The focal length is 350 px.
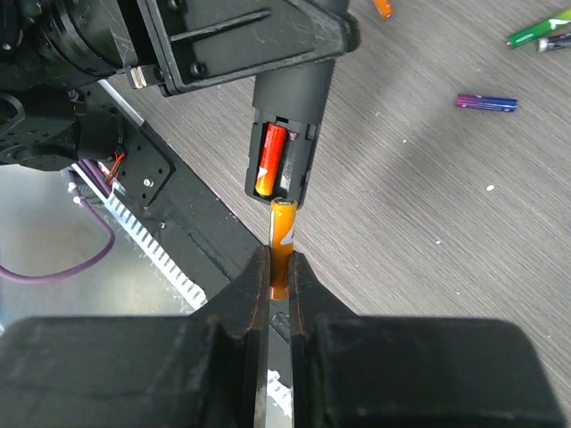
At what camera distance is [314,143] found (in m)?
0.189

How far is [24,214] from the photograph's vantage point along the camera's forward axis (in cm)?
51.4

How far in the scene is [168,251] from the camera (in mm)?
422

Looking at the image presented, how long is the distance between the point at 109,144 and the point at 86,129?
3.3 cm

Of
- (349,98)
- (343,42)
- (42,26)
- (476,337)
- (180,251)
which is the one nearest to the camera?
(476,337)

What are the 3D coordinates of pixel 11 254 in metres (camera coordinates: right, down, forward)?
(-0.430, 0.064, 0.540)

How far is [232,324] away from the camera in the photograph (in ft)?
0.231

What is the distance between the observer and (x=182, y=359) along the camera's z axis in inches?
1.42

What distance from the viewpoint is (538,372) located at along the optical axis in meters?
0.031

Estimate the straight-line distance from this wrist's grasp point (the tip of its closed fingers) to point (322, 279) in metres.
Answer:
0.217

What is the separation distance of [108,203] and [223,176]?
0.579ft

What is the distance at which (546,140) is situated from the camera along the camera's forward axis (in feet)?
0.880

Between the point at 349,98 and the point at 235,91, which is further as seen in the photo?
the point at 235,91

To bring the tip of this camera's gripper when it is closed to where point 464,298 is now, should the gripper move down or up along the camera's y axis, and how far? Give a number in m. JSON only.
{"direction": "down", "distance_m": 0.057}

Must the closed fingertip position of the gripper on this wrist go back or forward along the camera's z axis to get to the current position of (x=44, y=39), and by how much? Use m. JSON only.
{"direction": "forward", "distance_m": 0.040}

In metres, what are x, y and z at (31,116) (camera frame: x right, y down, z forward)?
(-0.170, -0.065, 0.230)

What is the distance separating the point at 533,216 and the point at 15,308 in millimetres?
711

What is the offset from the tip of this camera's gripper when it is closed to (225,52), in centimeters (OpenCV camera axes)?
(-2.7, -9.5, 1.7)

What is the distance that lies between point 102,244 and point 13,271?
0.206 m

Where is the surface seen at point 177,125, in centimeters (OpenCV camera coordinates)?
(-12.3, -10.0, 39.3)

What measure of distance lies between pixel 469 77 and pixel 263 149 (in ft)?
0.643

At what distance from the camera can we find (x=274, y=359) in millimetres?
389

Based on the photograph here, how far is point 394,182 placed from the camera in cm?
31.5

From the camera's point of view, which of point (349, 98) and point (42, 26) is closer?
point (42, 26)

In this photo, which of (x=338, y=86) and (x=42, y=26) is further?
(x=338, y=86)

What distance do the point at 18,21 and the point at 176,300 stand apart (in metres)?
0.325

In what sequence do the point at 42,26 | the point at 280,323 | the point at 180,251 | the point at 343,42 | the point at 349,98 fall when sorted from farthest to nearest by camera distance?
the point at 180,251 > the point at 280,323 > the point at 349,98 > the point at 42,26 > the point at 343,42
